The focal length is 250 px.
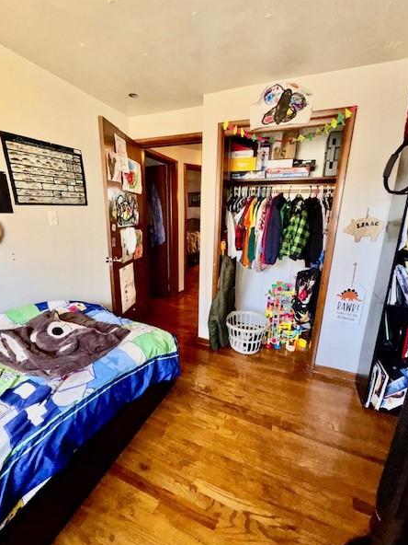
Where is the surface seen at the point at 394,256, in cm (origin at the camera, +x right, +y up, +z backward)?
(117, 10, -150)

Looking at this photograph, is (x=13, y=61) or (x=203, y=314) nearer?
(x=13, y=61)

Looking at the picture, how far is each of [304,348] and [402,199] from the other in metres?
1.55

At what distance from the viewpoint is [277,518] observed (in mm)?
1090

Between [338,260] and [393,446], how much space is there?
4.67ft

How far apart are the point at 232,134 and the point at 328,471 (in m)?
2.37

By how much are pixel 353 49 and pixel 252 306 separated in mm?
2087

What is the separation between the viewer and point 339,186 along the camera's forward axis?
180 centimetres

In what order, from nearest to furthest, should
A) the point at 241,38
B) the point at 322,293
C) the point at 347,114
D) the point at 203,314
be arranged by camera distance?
the point at 241,38 < the point at 347,114 < the point at 322,293 < the point at 203,314

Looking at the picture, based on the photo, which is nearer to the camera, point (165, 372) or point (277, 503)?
point (277, 503)

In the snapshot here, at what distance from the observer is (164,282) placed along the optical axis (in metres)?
3.81

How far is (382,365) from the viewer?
1.61 m

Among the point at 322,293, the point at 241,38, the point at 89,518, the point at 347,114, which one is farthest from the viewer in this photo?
the point at 322,293

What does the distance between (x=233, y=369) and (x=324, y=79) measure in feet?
7.57

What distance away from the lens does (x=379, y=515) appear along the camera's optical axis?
2.54ft

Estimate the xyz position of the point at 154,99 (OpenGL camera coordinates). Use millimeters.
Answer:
(-430, 1504, -2187)

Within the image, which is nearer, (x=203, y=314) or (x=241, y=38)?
(x=241, y=38)

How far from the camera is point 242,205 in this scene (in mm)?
2260

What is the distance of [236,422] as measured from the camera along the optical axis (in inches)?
62.8

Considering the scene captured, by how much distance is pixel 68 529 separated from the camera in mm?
1047

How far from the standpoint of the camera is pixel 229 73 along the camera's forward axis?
1.75 m

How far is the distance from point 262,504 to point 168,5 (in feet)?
7.91

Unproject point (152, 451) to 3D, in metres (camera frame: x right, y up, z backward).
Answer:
(-0.30, -1.03, -1.39)
